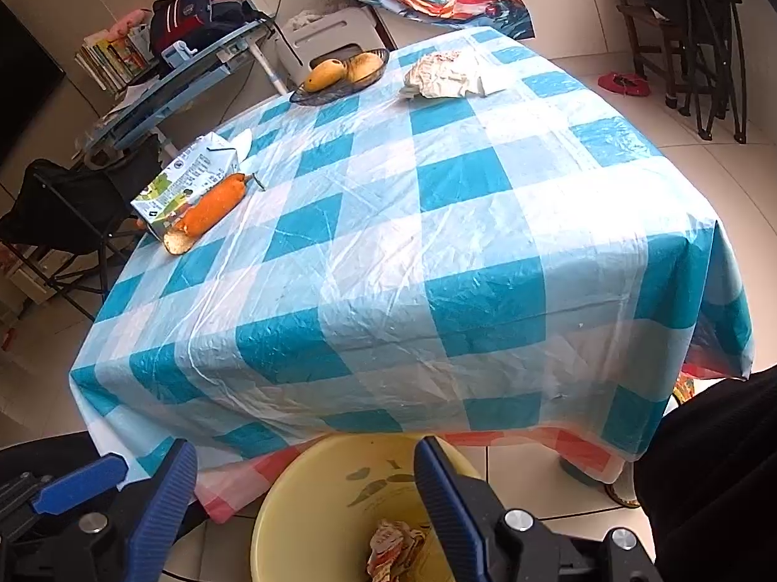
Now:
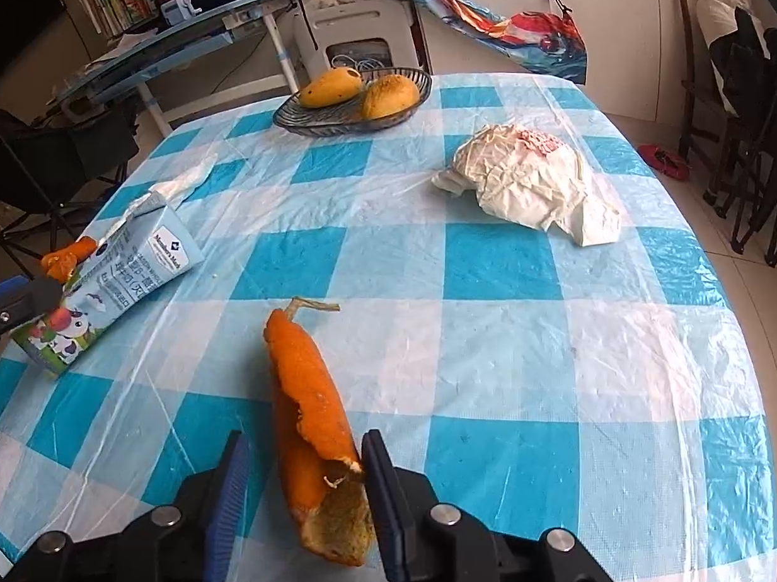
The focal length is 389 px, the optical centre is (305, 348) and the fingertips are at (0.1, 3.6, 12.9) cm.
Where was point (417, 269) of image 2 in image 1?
[397, 132]
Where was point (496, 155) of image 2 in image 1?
[425, 68]
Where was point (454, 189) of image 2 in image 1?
[410, 95]
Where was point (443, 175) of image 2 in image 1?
[402, 91]
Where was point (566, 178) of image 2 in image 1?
[467, 67]
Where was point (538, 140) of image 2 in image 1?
[447, 54]
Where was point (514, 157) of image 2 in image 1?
[435, 66]
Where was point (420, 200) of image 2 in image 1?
[393, 109]
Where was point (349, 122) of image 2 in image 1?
[341, 89]
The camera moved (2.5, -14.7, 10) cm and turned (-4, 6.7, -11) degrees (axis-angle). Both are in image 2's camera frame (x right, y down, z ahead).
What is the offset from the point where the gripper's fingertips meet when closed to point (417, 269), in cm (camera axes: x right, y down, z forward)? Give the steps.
Same point in image 1: (397, 132)
Lens distortion: too large to triangulate
Depth ≈ 17.5 cm
Right of the camera ≈ 5.3 cm
Down from the camera ≈ -3.7 cm
From the fingertips = (right, down, depth) − fingertips = (5.3, -3.7, 17.5) − (0.1, 3.6, 12.9) = (5.2, -7.3, 4.6) cm
If I closed now, would that point be between the fingertips? no
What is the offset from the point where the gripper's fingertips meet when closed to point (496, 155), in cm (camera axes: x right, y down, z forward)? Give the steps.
Same point in image 1: (425, 68)
Lens distortion: too large to triangulate
Depth ≈ 16.5 cm
Right of the camera ≈ 9.9 cm
Down from the camera ≈ -10.0 cm
From the fingertips = (right, down, depth) − fingertips = (9.9, -10.0, 16.5) − (0.1, 3.6, 12.9) = (9.8, -13.6, 3.6) cm
If I closed now, would that point be between the fingertips? no
